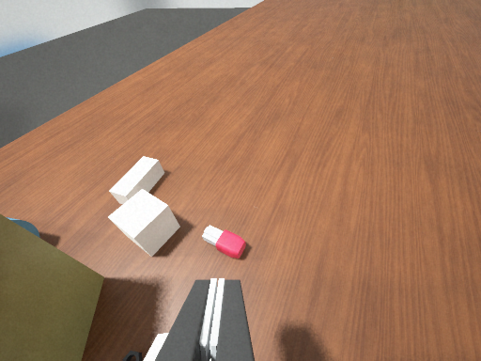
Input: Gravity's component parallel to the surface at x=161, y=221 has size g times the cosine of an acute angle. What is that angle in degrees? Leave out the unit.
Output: 0
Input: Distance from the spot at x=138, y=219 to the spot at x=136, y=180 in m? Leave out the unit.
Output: 0.063
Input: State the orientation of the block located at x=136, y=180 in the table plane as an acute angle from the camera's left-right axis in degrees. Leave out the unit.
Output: 69
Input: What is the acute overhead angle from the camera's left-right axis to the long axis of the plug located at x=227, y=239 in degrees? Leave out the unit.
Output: 29
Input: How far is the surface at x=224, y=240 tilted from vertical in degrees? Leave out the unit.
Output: 88
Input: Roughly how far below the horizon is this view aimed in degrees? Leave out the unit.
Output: 48
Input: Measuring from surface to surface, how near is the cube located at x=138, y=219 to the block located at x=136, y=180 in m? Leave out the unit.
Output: 0.021
